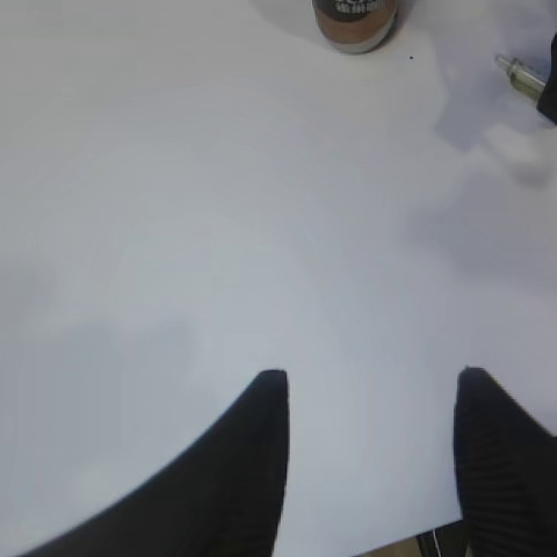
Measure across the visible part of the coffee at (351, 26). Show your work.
Physical span: about 4.8 cm
Edge pixels: (318, 26), (393, 26)
Apparent span = 393 - 318 = 75 px
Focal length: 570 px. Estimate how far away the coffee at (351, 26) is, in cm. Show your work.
Distance = focal length * physical span / apparent span = 570 * 4.8 / 75 = 36.5 cm
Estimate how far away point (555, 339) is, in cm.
33.8
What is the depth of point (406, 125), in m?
0.370
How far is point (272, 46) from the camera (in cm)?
38.6
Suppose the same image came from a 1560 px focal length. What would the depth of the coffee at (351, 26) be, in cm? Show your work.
Distance = focal length * physical span / apparent span = 1560 * 4.8 / 75 = 99.8 cm
